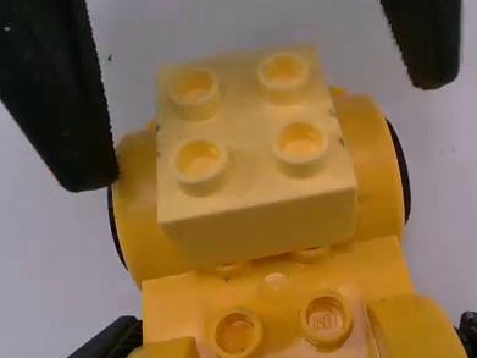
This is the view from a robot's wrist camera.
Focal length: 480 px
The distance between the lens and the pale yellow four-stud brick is 8 centimetres.
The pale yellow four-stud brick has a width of 3 centimetres.
